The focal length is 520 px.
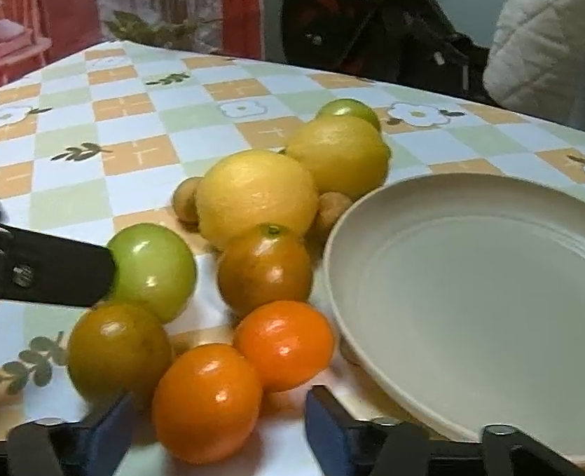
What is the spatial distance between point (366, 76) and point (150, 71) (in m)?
0.879

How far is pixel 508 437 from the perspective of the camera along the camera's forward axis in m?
0.085

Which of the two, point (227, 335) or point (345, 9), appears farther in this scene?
point (345, 9)

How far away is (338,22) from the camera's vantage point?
1.299 m

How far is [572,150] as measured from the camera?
0.408 metres

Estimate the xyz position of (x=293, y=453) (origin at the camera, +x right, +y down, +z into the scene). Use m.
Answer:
(0.002, 0.080, 0.184)

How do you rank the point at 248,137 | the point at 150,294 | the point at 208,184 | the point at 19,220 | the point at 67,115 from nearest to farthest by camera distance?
1. the point at 150,294
2. the point at 208,184
3. the point at 19,220
4. the point at 248,137
5. the point at 67,115

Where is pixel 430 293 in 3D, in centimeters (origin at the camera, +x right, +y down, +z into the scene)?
(6.9, 2.6, 25.1)

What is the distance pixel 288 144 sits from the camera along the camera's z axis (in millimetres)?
298

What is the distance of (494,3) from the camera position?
1231 millimetres

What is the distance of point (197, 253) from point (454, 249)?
14.1 cm

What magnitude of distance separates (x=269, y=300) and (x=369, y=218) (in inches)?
3.38

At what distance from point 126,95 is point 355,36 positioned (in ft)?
3.035

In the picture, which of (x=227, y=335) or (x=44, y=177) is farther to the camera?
(x=44, y=177)

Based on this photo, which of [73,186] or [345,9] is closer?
[73,186]

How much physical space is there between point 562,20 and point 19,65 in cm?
98.5

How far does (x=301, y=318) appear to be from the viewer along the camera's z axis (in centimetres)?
19.8

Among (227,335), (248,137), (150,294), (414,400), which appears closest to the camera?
(414,400)

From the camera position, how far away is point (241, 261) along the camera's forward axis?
0.737 ft

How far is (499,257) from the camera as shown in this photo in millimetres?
274

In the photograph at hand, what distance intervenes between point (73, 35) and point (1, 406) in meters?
0.968

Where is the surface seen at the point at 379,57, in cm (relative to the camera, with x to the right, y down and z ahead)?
(22.6, -45.4, 125.3)

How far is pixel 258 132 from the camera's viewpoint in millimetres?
406
